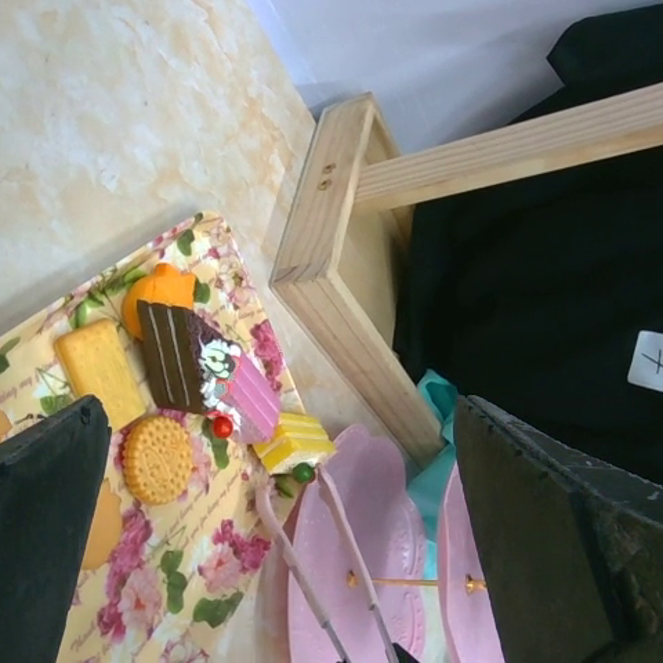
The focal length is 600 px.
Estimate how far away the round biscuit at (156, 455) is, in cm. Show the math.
Actual size ≈ 5.0 cm
Edge pixels: (150, 413), (163, 505)
Size in pixels = √((163 - 150)² + (505 - 413)²) = 93 px
Depth = focal length × actual size / size in pixels = 600 × 5.0 / 93 = 32.3 cm
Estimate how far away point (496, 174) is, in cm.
44.7
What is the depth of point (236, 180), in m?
0.453
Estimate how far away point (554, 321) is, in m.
0.578
